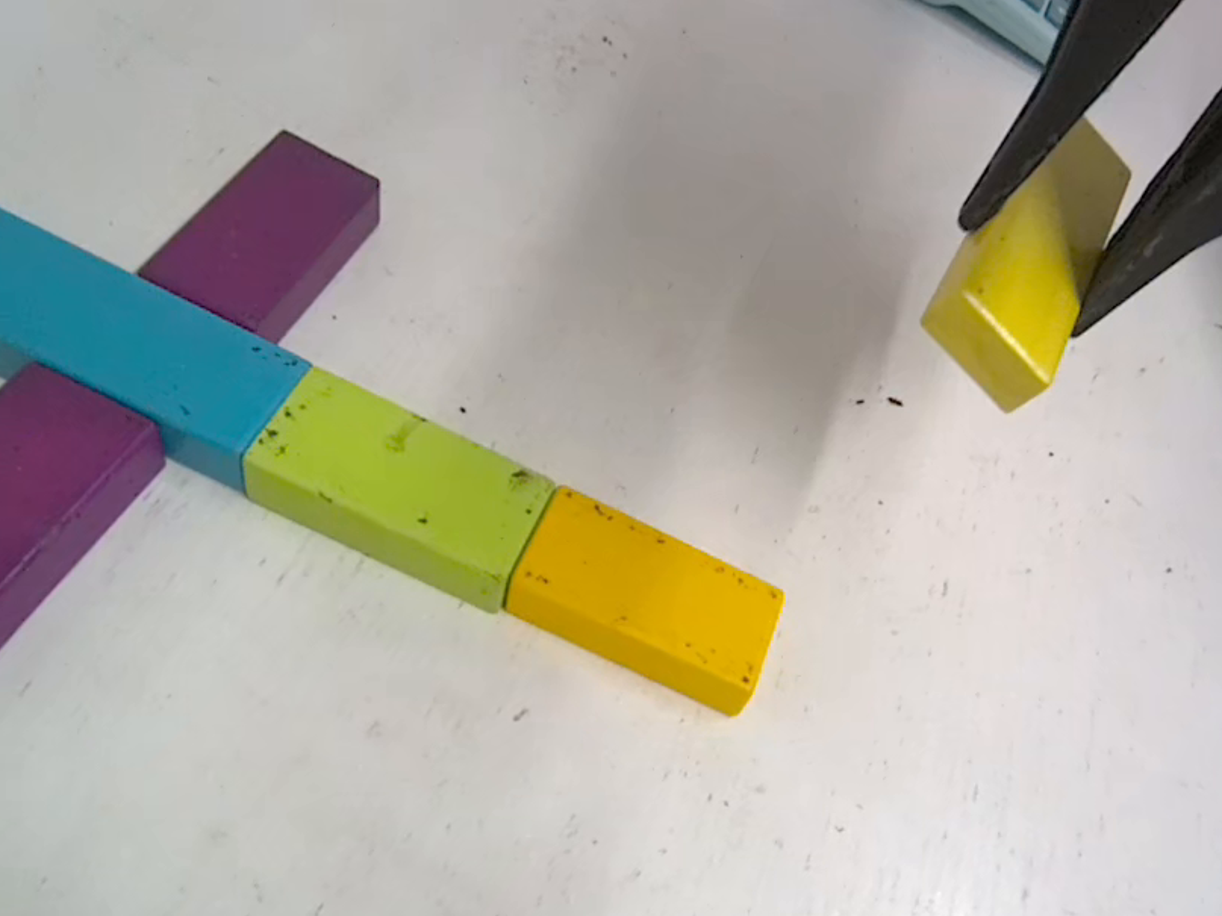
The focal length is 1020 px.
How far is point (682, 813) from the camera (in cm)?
22.6
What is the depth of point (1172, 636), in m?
0.30
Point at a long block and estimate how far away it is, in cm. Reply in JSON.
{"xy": [365, 471], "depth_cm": 22.5}
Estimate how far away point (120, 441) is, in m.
0.21
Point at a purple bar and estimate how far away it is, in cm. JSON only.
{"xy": [283, 224], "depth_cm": 25.2}
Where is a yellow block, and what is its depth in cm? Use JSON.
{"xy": [617, 585], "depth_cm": 23.1}
